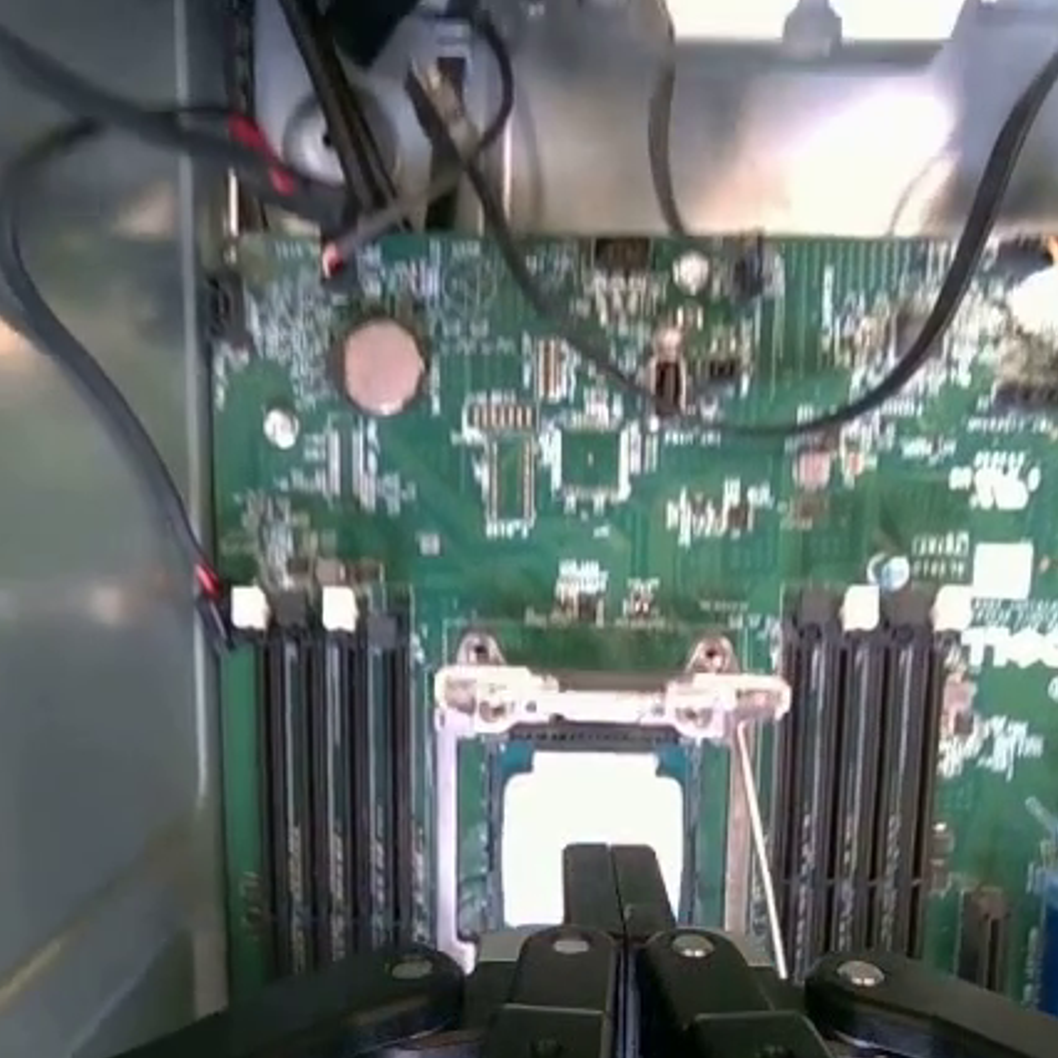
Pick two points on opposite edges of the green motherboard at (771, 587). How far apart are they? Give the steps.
True span ≈ 16.6 cm
Endpoints: (768, 936), (776, 238)
Span in pixels = sqrt((776 - 768)^2 + (936 - 238)^2) = 698 px
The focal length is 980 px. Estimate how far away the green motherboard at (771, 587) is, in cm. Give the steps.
Distance = focal length * true span / span in pixels = 980 * 16.6 / 698 = 23.3 cm
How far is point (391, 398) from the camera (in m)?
0.224
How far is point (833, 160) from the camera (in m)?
0.230
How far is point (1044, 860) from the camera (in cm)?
23.8
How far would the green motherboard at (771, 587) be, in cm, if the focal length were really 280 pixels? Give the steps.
Distance = focal length * true span / span in pixels = 280 * 16.6 / 698 = 6.7 cm
